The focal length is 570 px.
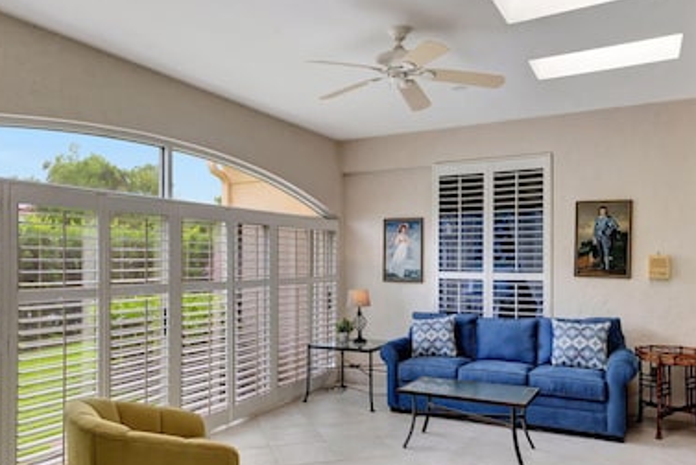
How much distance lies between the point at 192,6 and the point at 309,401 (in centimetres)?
414

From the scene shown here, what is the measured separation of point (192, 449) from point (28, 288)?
149 cm

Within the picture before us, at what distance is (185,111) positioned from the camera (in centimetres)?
450

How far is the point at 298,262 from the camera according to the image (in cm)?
609

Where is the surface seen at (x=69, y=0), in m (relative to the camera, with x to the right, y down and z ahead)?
(-1.52, -1.26, 3.03)

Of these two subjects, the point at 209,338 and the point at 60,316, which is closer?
the point at 60,316

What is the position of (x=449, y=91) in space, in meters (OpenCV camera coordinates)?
(0.85, -1.20, 4.84)

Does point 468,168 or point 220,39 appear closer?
point 220,39

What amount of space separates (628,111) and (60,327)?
5.19 metres

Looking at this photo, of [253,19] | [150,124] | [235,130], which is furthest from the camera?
[235,130]

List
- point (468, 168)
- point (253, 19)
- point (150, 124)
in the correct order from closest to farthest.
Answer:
point (253, 19), point (150, 124), point (468, 168)

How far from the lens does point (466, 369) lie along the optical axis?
5301 millimetres

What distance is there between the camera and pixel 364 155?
6816 mm

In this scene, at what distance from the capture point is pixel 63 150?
12.2ft

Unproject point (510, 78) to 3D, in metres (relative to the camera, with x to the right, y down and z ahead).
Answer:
(1.26, -1.20, 4.47)

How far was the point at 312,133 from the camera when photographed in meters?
6.39

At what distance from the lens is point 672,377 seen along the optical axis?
5.16 m

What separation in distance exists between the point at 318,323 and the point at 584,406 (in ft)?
9.51

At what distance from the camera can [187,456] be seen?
2678 mm

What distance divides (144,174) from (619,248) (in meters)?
4.35

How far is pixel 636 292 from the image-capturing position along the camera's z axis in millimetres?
5413

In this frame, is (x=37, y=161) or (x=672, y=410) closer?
(x=37, y=161)

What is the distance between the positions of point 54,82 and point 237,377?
2.90 meters
